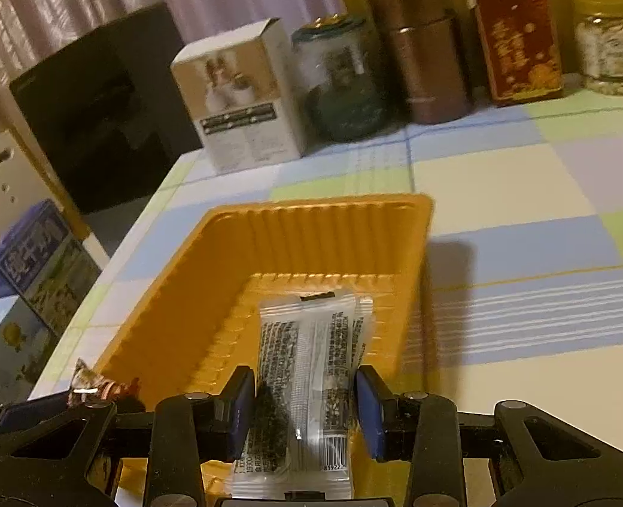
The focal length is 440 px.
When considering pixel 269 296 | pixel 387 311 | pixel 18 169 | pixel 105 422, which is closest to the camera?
pixel 105 422

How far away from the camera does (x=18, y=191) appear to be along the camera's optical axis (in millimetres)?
1236

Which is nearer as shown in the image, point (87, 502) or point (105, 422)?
point (87, 502)

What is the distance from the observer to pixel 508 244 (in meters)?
0.355

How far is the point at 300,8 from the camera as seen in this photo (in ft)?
4.302

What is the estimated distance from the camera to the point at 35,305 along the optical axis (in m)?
0.775

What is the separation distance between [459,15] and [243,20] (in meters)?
1.053

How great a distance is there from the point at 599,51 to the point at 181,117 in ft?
2.584

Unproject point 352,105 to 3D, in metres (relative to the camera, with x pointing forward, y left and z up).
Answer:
(0.568, -0.054, 0.196)

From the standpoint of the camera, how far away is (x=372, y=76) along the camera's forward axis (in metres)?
0.558

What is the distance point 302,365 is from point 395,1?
509mm

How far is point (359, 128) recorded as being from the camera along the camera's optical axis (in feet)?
1.920

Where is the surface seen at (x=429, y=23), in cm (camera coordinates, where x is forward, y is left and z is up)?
(49.8, -15.0, 29.1)

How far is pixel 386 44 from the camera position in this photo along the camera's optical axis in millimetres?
544

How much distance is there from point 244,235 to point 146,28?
2.180ft

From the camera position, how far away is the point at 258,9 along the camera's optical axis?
1.363 meters

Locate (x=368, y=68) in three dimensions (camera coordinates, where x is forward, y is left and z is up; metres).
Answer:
(0.550, -0.076, 0.243)

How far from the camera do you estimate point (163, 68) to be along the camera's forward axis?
0.867 meters

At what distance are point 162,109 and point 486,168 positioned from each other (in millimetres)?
644

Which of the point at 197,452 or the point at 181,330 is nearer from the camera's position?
the point at 197,452

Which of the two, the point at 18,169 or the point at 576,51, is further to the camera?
the point at 18,169

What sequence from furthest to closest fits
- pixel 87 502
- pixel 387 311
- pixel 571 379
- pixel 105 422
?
pixel 387 311, pixel 571 379, pixel 105 422, pixel 87 502

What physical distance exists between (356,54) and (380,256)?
1.006 ft
